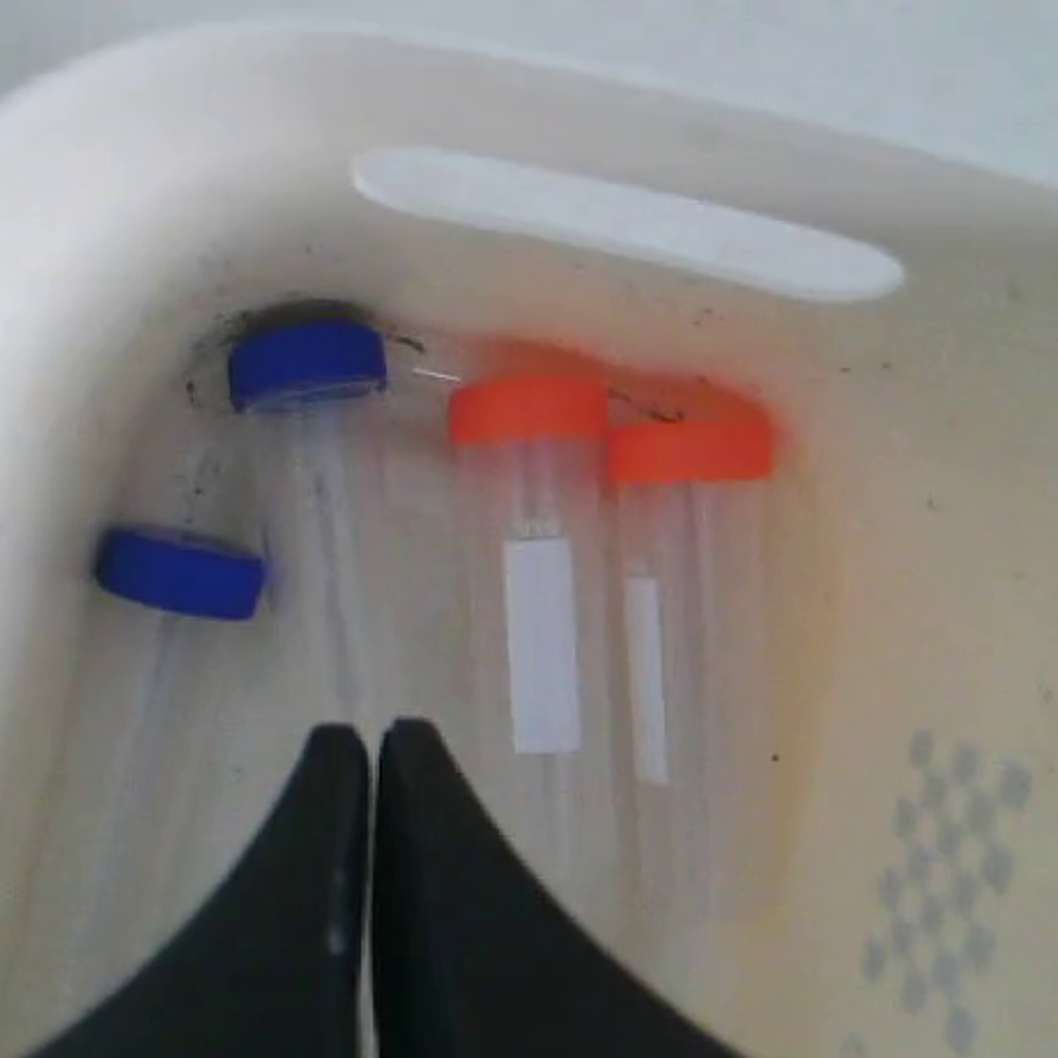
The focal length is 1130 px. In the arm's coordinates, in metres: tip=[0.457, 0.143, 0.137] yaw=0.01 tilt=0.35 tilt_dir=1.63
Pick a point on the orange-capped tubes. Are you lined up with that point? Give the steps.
Orange-capped tubes: pixel (530, 410)
Spot straight below the gripper: (380, 636)
Offset right in the image ≈ 0.032 m
Offset up in the image ≈ 0.051 m
Image right, in the arm's axes = (cos(yaw), sin(yaw)) = (cos(0.01), sin(0.01)) = (1.000, 0.010)
Image up, in the arm's axes = (-sin(yaw), cos(yaw)) = (-0.010, 1.000)
Move = offset right * image right + offset up * image up = 0.032 * (1.000, 0.010) + 0.051 * (-0.010, 1.000) = (0.031, 0.051) m
New position = tip + move = (0.457, 0.143) + (0.031, 0.051) = (0.488, 0.194) m
Length of the move = sqrt(0.031^2 + 0.051^2) = 0.060 m
Lined up (within 0.02 m)? 0.060 >= 0.02, so no
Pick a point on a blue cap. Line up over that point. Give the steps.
Blue cap: pixel (307, 362)
Spot straight below the gripper: (380, 636)
Offset right in the image ≈ -0.015 m
Offset up in the image ≈ 0.058 m
Image right, in the arm's axes = (cos(yaw), sin(yaw)) = (cos(0.01), sin(0.01)) = (1.000, 0.010)
Image up, in the arm's axes = (-sin(yaw), cos(yaw)) = (-0.010, 1.000)
Move = offset right * image right + offset up * image up = -0.015 * (1.000, 0.010) + 0.058 * (-0.010, 1.000) = (-0.016, 0.058) m
New position = tip + move = (0.457, 0.143) + (-0.016, 0.058) = (0.441, 0.201) m
Length of the move = sqrt((-0.016)^2 + 0.058^2) = 0.060 m
Already lined up (within 0.02 m)? 0.060 >= 0.02, so no
